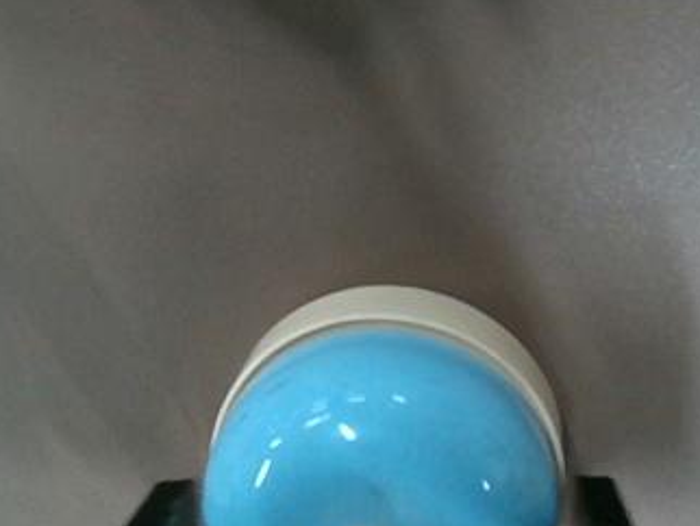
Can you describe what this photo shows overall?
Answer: A shiny, rounded object with a rim sits at the bottom of the view, partly cut off by the edge of the photo. Dark gripper tips can be seen on either side of it. The rest of the view is a plain, greyish-brown surface with soft shadows.
distance from camera to the bell near (x=383, y=514)?
Answer: 12.0 centimeters
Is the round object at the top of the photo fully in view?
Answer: The round object is at the bottom of the photo, not the top, and its lower part is cut off.
Find the distance between the spot at pixel (x=353, y=7) and the camera.
Answer: 13.5 centimeters
Please give distance of the spot at pixel (x=327, y=524) from the bell near (x=383, y=514).
Answer: 0.8 centimeters
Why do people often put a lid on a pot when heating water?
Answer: A lid keeps the heat in, so the water boils sooner.
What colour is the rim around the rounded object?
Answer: Cream or off-white
